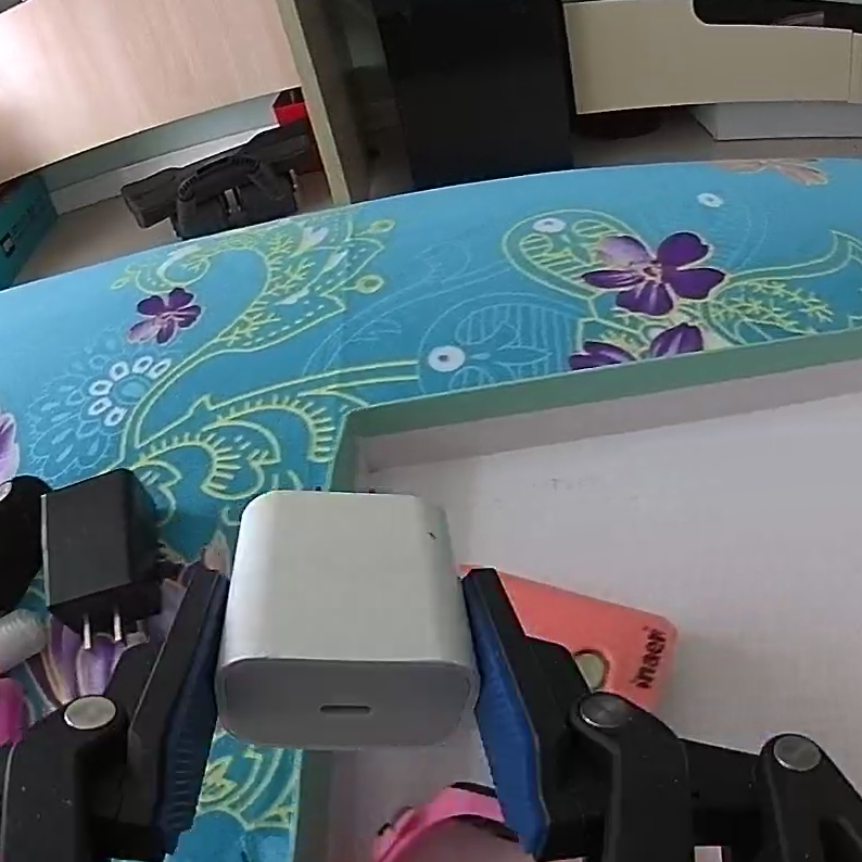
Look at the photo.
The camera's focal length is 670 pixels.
Question: Can I get the width of the white charger located at (343, 637)?
A. 3.8 cm
B. 1.4 cm
C. 6.3 cm
D. 2.3 cm
Answer: A. 3.8 cm

Question: Say the depth of the white charger located at (343, 637).
A. 13.7 cm
B. 19.5 cm
C. 27.8 cm
D. 9.6 cm
Answer: D. 9.6 cm

Question: What's the distance from my viewpoint to the tray located at (802, 501)?
A. 27.5 cm
B. 41.7 cm
C. 63.4 cm
D. 18.1 cm
Answer: D. 18.1 cm

